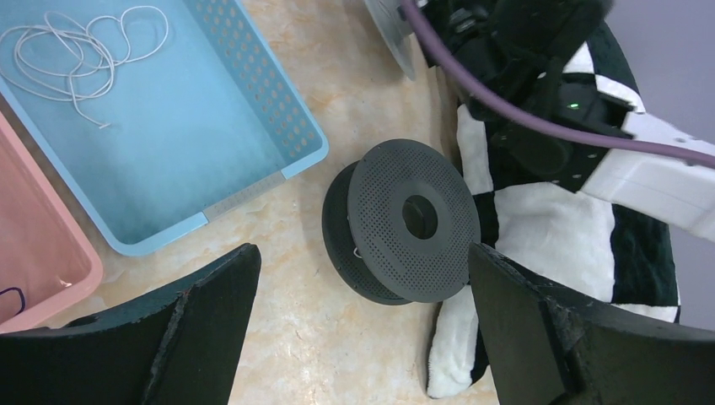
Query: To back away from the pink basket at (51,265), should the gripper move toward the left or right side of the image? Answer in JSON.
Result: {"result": "right"}
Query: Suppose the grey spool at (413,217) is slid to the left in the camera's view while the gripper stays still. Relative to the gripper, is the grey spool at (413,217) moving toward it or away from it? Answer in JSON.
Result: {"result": "toward it"}
